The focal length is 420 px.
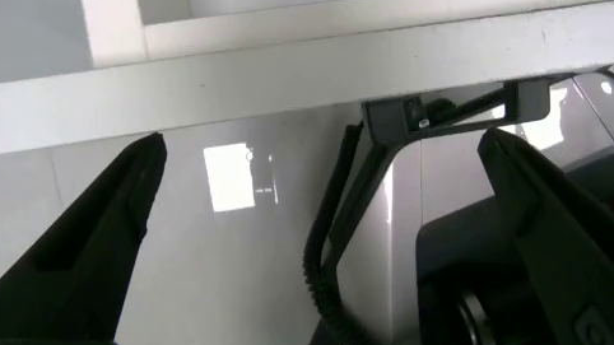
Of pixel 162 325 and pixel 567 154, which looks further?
pixel 162 325

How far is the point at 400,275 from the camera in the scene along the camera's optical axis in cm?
42.8

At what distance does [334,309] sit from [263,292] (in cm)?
22.2

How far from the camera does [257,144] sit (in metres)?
0.595

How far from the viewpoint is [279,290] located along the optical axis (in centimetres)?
63.6

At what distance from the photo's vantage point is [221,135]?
58.3cm

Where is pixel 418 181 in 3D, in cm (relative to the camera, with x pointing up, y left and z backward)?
(-0.9, -11.0, -41.8)

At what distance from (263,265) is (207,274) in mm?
84

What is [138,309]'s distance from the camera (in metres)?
0.610

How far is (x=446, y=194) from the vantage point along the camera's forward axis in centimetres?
42.4

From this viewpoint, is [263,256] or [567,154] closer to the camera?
[567,154]

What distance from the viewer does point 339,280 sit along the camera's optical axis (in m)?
0.447

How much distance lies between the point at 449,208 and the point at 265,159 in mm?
276

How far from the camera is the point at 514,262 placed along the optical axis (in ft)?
1.523

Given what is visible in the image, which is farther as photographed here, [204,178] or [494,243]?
[204,178]

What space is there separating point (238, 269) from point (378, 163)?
0.304 metres

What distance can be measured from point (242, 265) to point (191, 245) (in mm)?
81

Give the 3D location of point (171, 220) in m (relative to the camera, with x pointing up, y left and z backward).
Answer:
(-0.070, 0.198, -0.598)

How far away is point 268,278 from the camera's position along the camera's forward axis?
63.0cm

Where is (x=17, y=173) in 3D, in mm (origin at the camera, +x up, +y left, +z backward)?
(-2, 416, -579)

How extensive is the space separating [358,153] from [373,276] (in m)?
0.163
